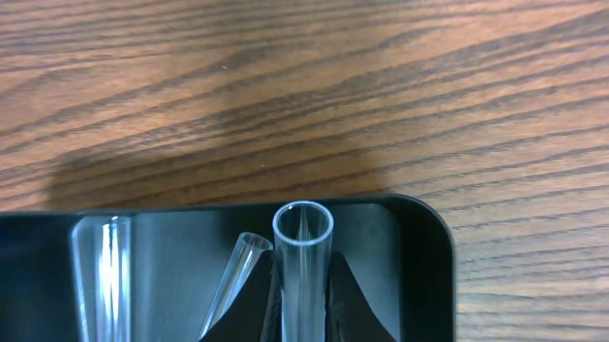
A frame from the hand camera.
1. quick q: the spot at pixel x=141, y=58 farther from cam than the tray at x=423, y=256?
yes
